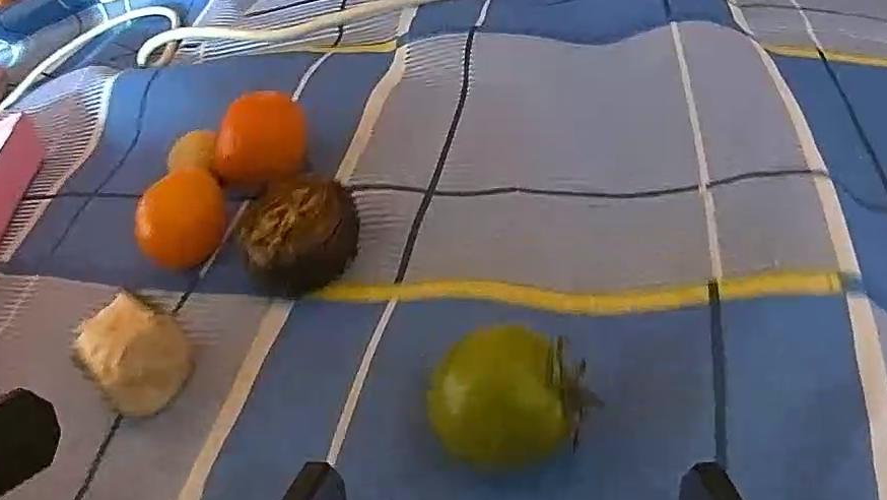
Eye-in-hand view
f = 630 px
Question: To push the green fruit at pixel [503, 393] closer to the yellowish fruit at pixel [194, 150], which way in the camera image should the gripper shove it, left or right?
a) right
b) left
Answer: b

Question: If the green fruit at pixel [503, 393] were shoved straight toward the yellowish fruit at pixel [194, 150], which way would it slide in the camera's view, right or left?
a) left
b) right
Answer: a

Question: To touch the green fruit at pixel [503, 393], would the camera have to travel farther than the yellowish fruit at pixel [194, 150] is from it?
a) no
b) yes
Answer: a

